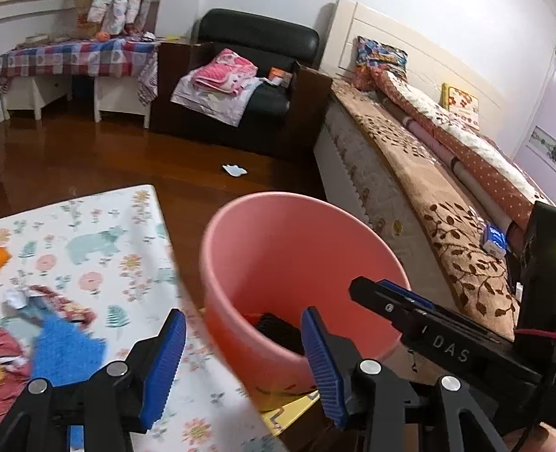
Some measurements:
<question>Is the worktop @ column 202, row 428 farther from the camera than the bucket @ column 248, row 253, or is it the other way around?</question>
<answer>the bucket</answer>
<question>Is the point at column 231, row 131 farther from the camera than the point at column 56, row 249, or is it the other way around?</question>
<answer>the point at column 231, row 131</answer>
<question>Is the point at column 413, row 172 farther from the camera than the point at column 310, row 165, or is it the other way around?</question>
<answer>the point at column 310, row 165</answer>
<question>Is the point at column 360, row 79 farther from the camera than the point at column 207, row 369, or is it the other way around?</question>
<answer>the point at column 360, row 79</answer>
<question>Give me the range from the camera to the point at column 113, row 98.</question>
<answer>1330 mm</answer>
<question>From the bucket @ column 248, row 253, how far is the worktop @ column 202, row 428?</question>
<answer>225 mm</answer>
